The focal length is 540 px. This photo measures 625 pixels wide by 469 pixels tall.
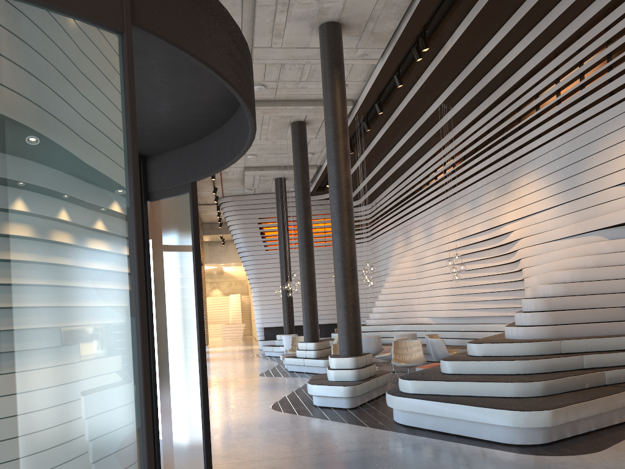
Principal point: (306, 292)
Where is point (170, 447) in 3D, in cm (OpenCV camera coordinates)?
(-104, 119, 412)

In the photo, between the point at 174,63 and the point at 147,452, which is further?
the point at 174,63

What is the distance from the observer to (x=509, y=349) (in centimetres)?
669

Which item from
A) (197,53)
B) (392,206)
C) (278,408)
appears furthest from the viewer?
(392,206)

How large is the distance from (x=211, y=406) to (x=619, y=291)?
6.17m

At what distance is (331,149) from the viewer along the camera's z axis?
850 centimetres

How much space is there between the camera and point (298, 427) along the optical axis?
6779 mm

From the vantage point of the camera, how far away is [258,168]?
17.2 meters

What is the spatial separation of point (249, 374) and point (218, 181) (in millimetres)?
8323

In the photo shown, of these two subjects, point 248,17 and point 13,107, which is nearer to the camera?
point 13,107

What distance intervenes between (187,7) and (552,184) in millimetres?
7962

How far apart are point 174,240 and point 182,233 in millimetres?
96

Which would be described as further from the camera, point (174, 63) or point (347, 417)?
point (347, 417)

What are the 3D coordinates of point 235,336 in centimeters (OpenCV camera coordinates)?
(-437, 270, 3342)

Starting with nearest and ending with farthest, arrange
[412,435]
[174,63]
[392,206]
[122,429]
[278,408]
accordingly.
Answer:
[122,429] → [174,63] → [412,435] → [278,408] → [392,206]

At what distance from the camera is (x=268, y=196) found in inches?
830

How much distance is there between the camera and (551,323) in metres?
6.95

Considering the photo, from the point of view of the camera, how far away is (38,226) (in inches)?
59.7

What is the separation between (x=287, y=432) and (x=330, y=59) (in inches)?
227

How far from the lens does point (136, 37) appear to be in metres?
2.41

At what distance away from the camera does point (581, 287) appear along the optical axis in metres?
7.14

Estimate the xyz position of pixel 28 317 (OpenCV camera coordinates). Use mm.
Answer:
(-766, 69, 1486)

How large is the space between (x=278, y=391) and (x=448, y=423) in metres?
4.58
